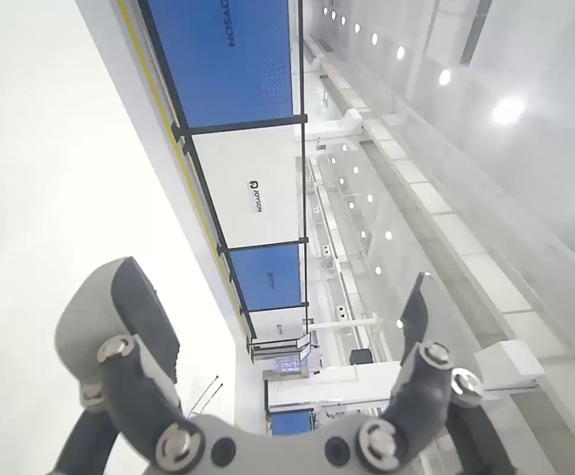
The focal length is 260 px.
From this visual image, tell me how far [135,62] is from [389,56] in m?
4.848

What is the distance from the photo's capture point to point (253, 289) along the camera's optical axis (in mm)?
2503

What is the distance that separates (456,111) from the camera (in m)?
3.821

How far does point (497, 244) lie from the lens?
3591mm

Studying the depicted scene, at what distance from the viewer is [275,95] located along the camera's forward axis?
1.472m

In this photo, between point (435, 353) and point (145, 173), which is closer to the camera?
point (435, 353)

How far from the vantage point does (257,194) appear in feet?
6.233

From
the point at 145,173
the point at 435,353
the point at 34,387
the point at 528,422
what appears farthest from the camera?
the point at 528,422

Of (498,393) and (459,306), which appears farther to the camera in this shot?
(459,306)

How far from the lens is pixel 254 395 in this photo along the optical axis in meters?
2.706

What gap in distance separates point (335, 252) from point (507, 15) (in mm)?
3788

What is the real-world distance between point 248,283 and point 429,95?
13.160 ft

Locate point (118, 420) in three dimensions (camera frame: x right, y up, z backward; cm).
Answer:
(-4.3, -4.6, -6.4)

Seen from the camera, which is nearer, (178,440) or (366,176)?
(178,440)

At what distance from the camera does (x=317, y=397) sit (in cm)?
300.5

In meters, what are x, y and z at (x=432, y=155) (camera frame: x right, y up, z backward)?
(2.270, 1.272, -4.353)

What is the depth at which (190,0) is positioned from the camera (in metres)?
1.223

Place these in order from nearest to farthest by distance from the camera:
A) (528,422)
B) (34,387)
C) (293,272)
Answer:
(34,387) < (293,272) < (528,422)

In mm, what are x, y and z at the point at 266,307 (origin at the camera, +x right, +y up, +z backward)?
(-211, -720, -2643)

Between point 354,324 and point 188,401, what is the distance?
371.3 centimetres

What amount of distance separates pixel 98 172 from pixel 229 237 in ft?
6.094

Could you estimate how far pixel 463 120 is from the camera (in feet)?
12.214

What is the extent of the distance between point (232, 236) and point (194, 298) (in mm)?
1561
